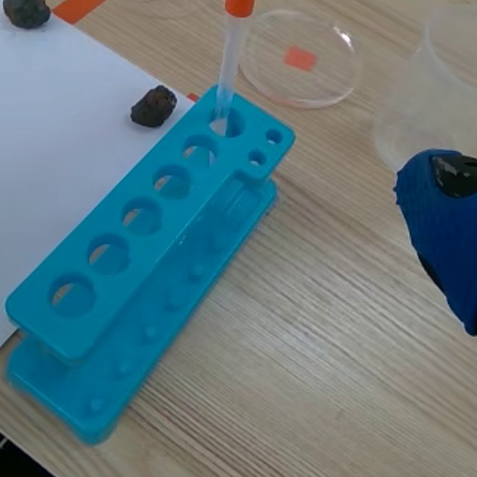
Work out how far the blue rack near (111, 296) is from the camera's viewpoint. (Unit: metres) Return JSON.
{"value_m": 0.225}
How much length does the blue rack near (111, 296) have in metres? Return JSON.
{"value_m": 0.169}
